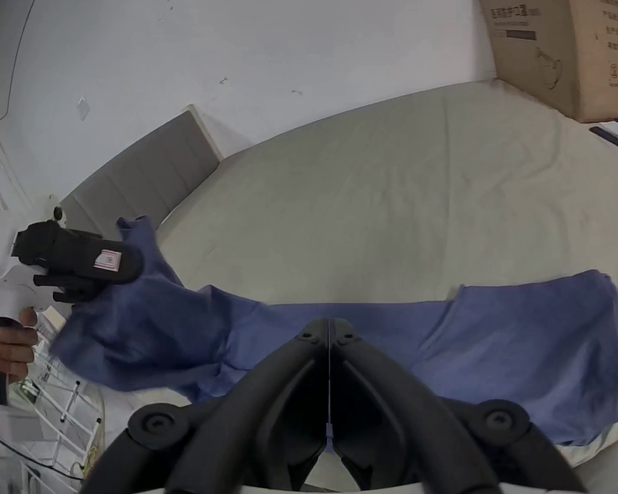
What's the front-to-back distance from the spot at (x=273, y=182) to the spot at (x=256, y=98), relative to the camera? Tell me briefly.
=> Close to 14.4 inches.
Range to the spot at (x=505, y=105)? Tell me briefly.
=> It's about 18.9 inches away.
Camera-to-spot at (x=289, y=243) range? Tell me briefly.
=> Looks like 17.3 inches.
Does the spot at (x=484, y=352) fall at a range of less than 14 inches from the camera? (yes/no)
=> Yes
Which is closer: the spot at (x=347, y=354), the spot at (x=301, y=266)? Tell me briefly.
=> It looks like the spot at (x=347, y=354) is nearer.
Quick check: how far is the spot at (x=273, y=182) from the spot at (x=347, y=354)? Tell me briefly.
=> Roughly 25.9 inches.
